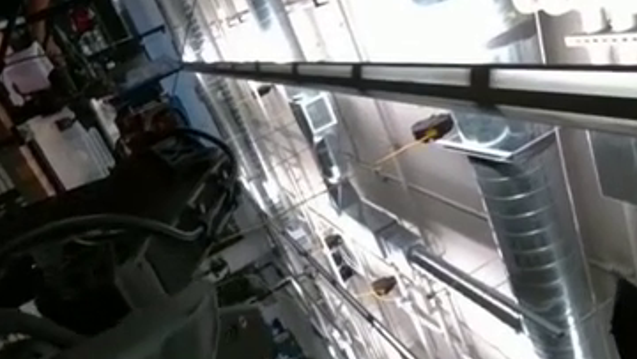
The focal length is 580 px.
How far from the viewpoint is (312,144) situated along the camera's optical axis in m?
5.803

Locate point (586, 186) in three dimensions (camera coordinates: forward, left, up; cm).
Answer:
(304.0, -146.1, -3.8)

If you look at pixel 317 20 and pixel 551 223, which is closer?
pixel 551 223

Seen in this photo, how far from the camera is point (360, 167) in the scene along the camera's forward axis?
19.241ft

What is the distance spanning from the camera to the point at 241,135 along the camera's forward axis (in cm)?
582.3

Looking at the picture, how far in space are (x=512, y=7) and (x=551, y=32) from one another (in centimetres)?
22.5

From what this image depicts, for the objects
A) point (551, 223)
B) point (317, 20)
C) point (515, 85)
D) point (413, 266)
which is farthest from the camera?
point (413, 266)

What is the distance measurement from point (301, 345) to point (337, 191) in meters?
1.559

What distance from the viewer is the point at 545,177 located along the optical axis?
3.141 m

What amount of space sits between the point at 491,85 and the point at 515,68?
0.146 m

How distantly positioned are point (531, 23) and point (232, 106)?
348.0 centimetres

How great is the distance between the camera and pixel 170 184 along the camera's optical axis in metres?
0.491

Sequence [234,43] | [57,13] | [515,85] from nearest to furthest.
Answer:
1. [515,85]
2. [57,13]
3. [234,43]

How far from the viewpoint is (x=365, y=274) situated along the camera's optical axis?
5.789 meters

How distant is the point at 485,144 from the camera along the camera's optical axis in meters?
3.266

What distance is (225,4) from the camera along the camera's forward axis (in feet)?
18.623

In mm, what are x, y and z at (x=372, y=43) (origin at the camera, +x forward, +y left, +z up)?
(4127, -391, 958)

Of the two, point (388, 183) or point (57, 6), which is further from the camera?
point (388, 183)

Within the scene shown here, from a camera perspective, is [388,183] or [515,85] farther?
[388,183]

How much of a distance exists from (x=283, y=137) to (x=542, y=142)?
320.5 cm

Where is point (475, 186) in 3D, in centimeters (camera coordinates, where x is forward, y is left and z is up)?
(421.2, -116.7, -5.5)

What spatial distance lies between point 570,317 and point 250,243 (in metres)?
3.148

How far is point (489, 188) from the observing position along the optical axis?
3375 millimetres
